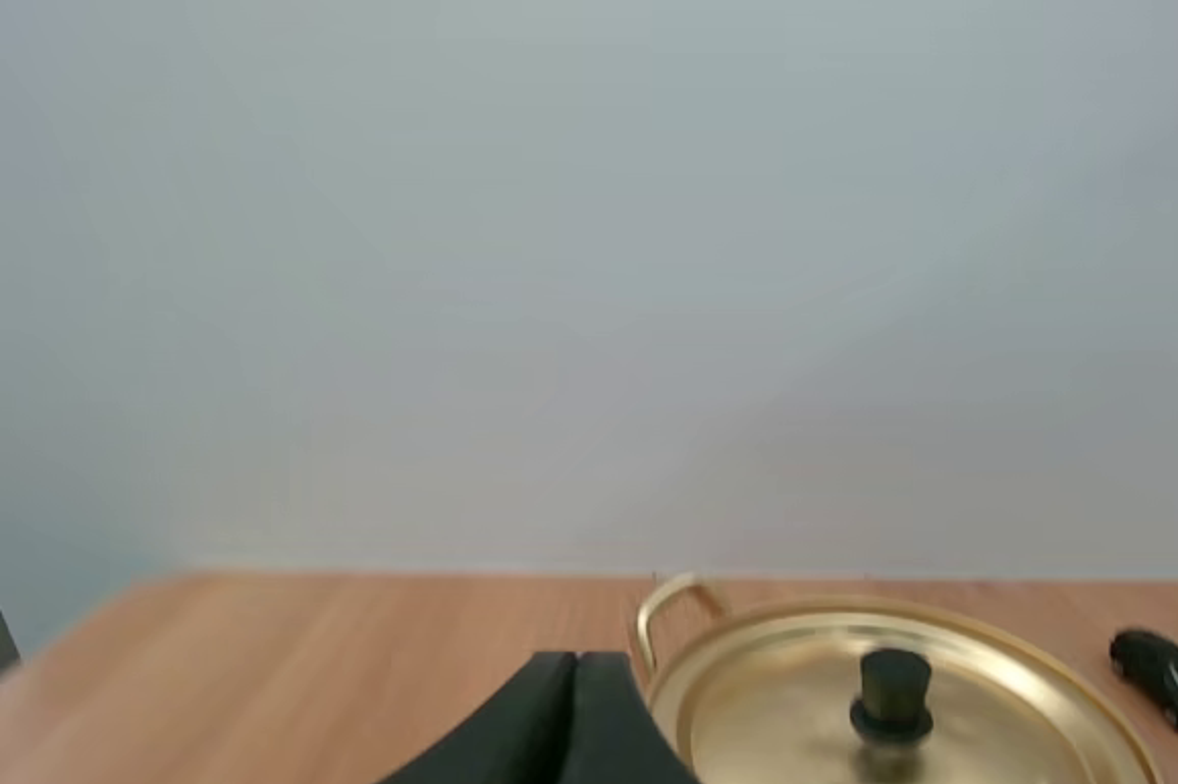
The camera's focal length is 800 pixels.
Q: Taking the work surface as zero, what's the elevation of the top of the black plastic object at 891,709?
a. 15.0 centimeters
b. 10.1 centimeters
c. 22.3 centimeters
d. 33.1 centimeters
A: b
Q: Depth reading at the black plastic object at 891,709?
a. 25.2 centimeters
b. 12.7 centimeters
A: a
